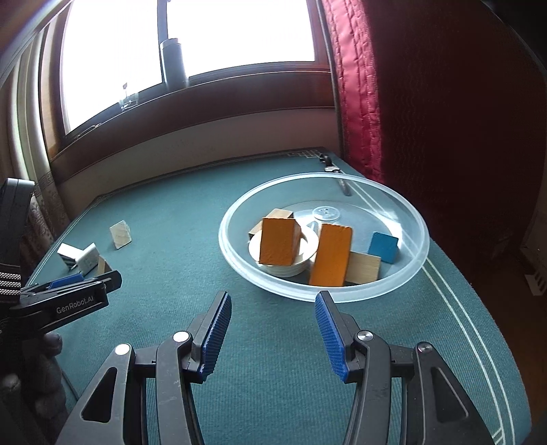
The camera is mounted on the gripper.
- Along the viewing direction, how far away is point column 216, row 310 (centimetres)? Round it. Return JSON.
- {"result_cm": 10}
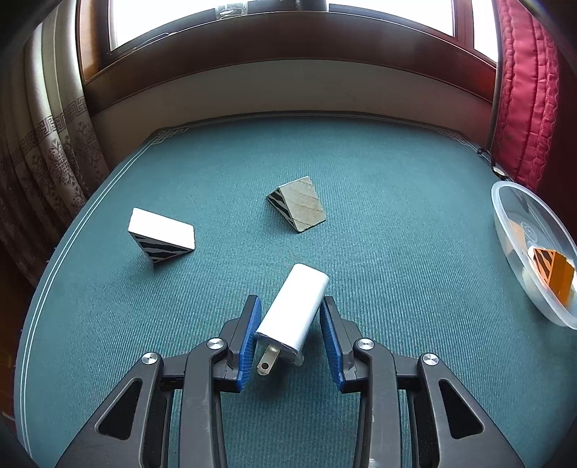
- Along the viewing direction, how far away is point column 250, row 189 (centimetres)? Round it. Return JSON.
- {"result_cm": 23}
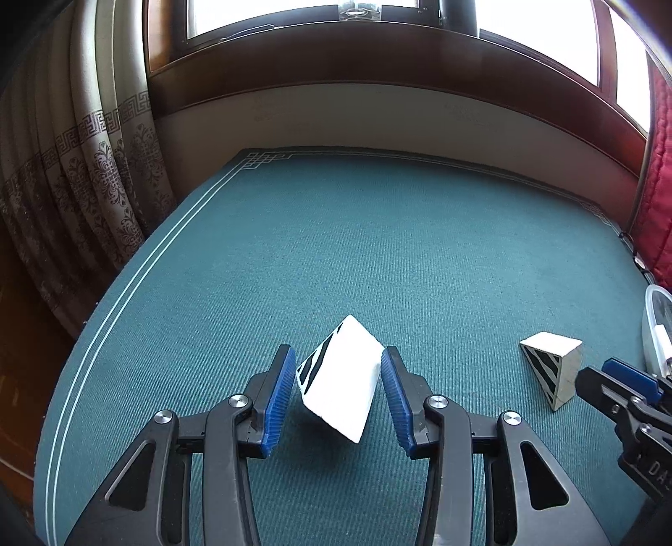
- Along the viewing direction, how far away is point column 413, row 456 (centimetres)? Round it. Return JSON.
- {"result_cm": 6}
